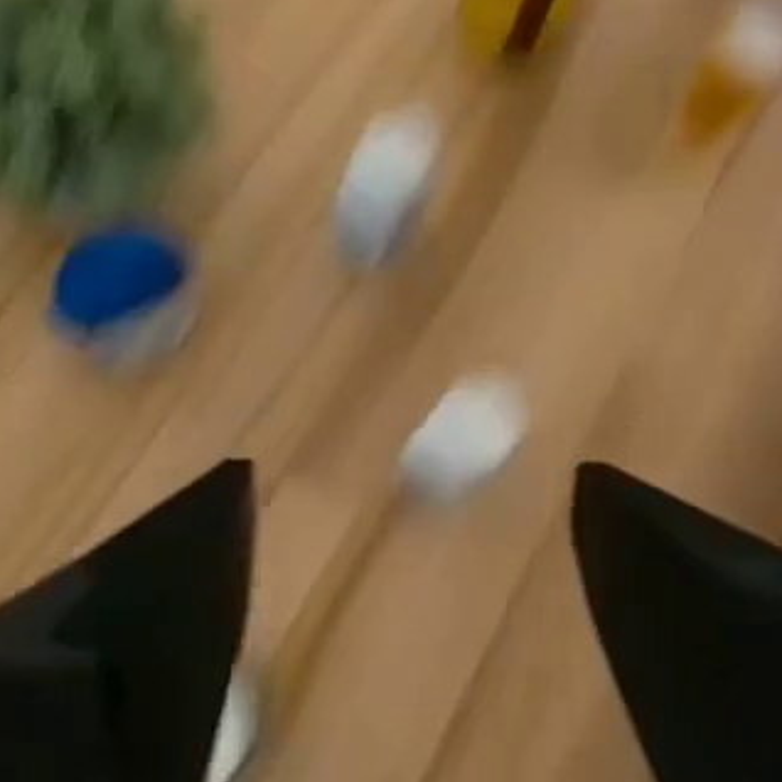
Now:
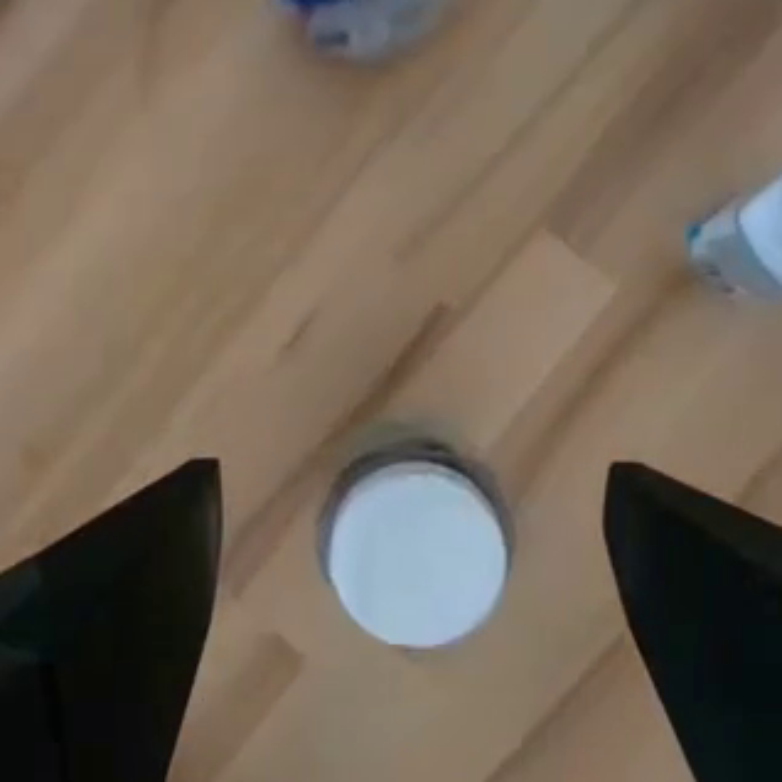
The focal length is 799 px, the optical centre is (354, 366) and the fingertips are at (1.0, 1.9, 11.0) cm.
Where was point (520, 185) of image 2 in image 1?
[268, 444]
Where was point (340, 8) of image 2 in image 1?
[119, 322]
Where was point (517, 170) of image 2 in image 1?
[265, 433]
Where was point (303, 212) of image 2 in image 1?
[100, 483]
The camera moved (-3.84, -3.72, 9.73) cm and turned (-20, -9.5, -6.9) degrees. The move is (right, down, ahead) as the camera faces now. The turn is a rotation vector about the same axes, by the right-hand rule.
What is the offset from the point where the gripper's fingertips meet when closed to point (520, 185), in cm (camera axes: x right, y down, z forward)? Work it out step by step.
In image 1: (268, 444)
Lens distortion: small
With the camera's turn undone = (268, 444) rotated by (20, 9.5, 6.9) degrees = (410, 158)
Shift in x = 410 - 520 = -110 px
Pixels from centre = 410 - 354 = 56 px
Depth = (focal length * move right - pixels from centre * move ahead) / shift = (799 * (-3.84) - 56 * 9.73) / (-110) = (-3068.16 - 544.88) / (-110) = -3613.04 / (-110) = 32.8 cm
Right of the camera = (x - centre x) * depth / focal length = (520 - 354) * 32.8 / 799 = 6.8 cm
Down from the camera = (y - centre y) * depth / focal length = (185 - 366) * 32.8 / 799 = -7.4 cm
Offset = (right, down, depth) - fingertips = (6.8, -7.4, 32.8) - (1.0, 1.9, 11.0) = (5.8, -9.3, 21.8) cm
Between the fingers? no
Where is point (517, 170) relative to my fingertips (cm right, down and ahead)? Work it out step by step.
In image 1: (265, 433)
Lens distortion: small
With the camera's turn undone = (265, 433) rotated by (20, 9.5, 6.9) degrees = (408, 146)
Shift in x = 408 - 517 = -109 px
Pixels from centre = 408 - 354 = 54 px
Depth = (focal length * move right - pixels from centre * move ahead) / shift = (799 * (-3.84) - 54 * 9.73) / (-109) = (-3068.16 - 525.42) / (-109) = -3593.58 / (-109) = 33.0 cm
Right of the camera = (x - centre x) * depth / focal length = (517 - 354) * 33.0 / 799 = 6.7 cm
Down from the camera = (y - centre y) * depth / focal length = (170 - 366) * 33.0 / 799 = -8.1 cm
Offset = (right, down, depth) - fingertips = (6.7, -8.1, 33.0) - (1.0, 1.9, 11.0) = (5.7, -10.0, 22.0) cm
Between the fingers? no
